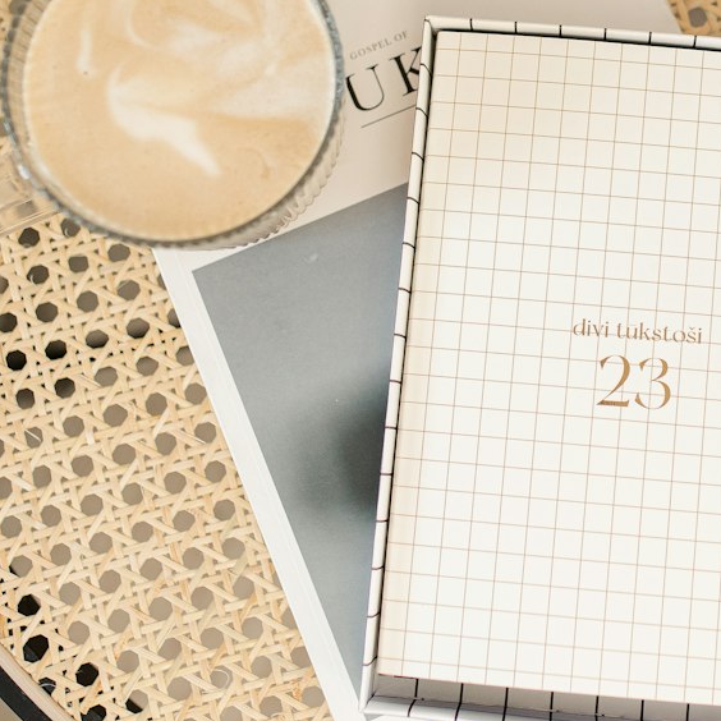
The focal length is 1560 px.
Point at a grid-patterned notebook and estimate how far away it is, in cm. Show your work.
Location: (629, 372)
Endpoints: (606, 694), (652, 45)
Apparent size = sqrt((652 - 606)^2 + (694 - 45)^2) = 651 px
Physical size ≈ 21.4 cm
Depth = focal length * physical size / apparent size = 1560 * 21.4 / 651 = 51.3 cm
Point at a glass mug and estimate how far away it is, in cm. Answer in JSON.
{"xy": [161, 92], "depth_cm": 50.3}
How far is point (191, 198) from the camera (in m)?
0.497
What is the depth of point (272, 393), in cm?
54.7
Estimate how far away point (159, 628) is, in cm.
54.9
